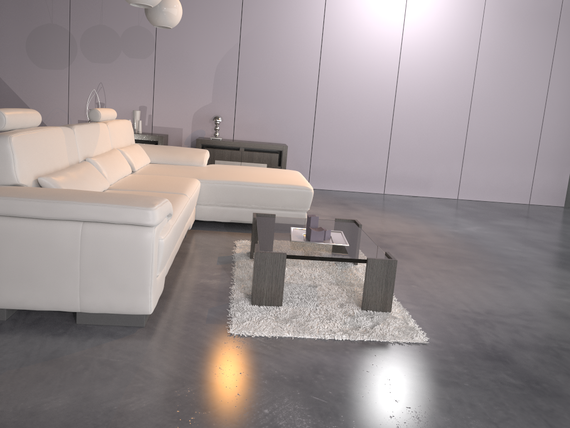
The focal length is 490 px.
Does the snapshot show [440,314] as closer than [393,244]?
Yes

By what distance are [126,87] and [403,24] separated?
3483mm

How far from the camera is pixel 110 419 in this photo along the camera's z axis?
1.49m

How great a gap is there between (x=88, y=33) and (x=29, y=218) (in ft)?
14.8

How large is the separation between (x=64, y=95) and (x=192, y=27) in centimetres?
174

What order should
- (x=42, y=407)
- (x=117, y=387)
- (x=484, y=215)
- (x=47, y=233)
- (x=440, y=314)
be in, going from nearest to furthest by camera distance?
(x=42, y=407) → (x=117, y=387) → (x=47, y=233) → (x=440, y=314) → (x=484, y=215)

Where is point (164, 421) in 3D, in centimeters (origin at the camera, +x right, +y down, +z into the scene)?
(-37, 70, 150)

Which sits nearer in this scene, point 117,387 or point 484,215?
point 117,387

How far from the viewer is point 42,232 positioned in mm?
1975

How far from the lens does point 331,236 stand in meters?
2.80

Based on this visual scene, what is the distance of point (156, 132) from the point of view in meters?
6.08

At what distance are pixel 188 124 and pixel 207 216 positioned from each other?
2522 mm

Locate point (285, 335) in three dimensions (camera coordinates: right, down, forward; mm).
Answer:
(4, 629, 2132)

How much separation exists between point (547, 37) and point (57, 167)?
6106mm

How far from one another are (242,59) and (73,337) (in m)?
4.62

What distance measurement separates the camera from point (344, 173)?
635cm

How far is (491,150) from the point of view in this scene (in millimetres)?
6456

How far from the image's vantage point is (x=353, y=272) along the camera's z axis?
9.95ft

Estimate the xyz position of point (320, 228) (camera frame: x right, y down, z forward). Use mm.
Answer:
(197, 211, 2704)

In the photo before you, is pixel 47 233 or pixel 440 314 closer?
pixel 47 233

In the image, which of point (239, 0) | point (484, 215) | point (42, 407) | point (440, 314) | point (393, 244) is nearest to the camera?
point (42, 407)

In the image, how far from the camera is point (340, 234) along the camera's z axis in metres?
2.82

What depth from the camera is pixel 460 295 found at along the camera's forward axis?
9.32ft
